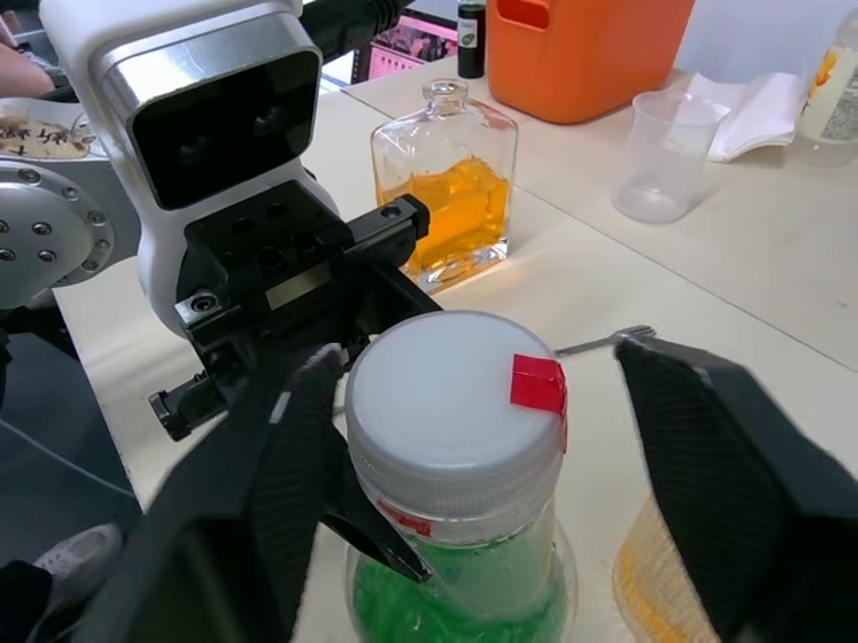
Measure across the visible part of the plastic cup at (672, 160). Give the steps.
Real span ≈ 6.6 cm
Edge pixels: (630, 146), (702, 170)
Span in pixels = √((702 − 630)² + (170 − 146)²) = 76 px
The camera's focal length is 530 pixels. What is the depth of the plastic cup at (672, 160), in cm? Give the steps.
Depth = focal length × real span / span in pixels = 530 × 6.6 / 76 = 46.0 cm
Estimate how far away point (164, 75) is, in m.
0.091
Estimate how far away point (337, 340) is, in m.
0.159
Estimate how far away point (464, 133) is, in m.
0.352
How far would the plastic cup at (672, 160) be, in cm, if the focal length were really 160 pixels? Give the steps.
Depth = focal length × real span / span in pixels = 160 × 6.6 / 76 = 13.9 cm
